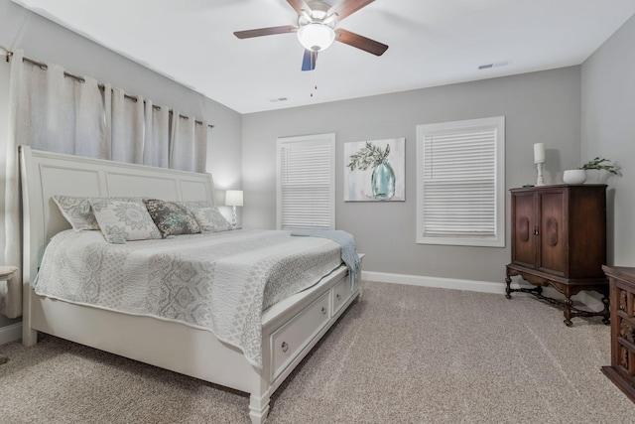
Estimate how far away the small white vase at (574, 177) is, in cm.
274.8
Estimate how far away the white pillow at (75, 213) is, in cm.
224.8
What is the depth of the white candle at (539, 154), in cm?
307.4
